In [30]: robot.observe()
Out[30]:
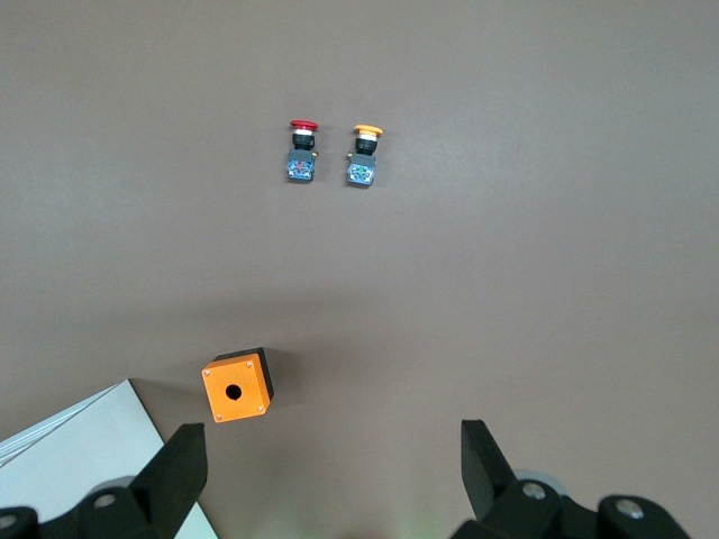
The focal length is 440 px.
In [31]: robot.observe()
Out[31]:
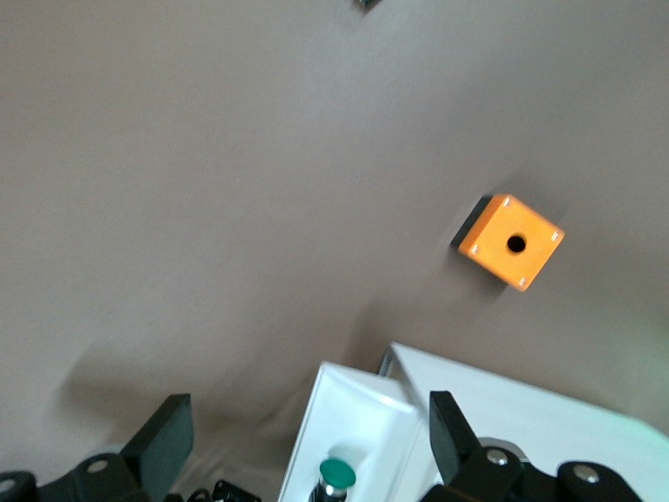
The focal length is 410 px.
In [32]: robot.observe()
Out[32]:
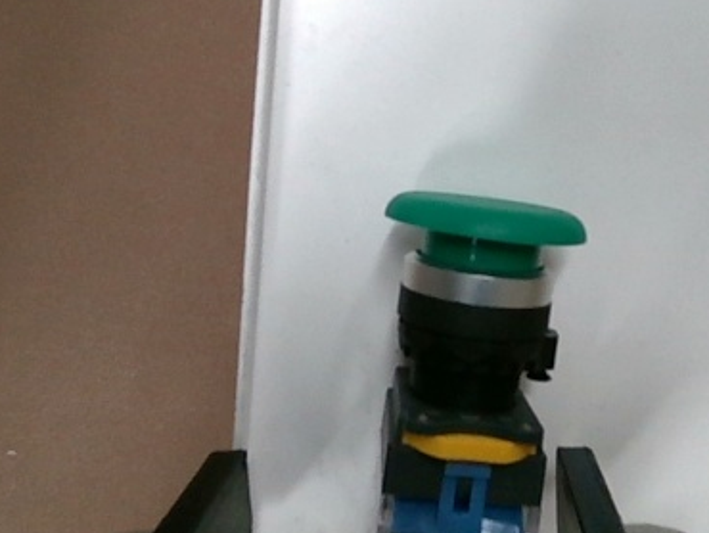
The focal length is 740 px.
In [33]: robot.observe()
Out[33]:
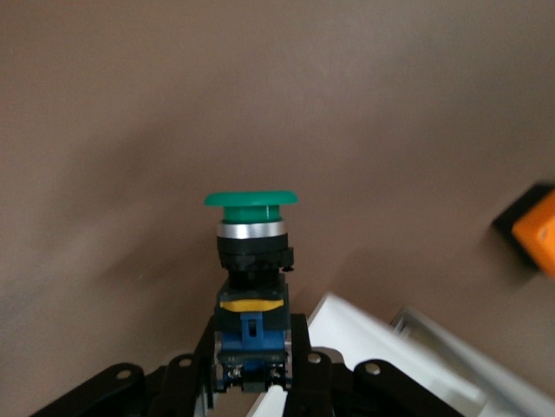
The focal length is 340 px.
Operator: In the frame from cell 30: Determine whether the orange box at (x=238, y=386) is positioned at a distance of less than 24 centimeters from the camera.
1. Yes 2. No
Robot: 2
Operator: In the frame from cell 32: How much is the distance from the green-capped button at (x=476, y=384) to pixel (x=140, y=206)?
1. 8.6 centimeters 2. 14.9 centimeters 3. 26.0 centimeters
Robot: 2
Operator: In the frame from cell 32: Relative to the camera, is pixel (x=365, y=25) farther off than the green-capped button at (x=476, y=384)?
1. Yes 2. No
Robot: 1
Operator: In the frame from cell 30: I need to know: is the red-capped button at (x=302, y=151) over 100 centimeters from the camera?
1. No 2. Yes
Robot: 1
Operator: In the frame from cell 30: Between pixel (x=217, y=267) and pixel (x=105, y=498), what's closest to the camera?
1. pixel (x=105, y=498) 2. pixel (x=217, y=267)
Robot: 1
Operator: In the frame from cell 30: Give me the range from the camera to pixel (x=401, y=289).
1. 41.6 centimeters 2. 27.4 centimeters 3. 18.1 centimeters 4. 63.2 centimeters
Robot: 4
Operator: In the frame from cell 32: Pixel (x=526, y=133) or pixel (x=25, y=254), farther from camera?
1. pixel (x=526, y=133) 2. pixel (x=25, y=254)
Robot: 2
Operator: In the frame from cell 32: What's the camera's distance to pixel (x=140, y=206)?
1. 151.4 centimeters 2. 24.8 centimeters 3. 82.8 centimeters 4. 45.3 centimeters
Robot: 2
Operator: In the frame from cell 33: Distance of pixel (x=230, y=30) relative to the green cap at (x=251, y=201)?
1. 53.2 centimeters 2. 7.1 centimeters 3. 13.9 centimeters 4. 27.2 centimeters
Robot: 4
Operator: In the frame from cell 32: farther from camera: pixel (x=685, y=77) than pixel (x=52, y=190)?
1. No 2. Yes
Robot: 1
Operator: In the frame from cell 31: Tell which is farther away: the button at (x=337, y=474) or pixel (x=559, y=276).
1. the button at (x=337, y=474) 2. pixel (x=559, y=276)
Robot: 2
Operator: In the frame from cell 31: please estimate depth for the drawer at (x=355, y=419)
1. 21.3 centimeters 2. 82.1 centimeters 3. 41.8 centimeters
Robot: 3
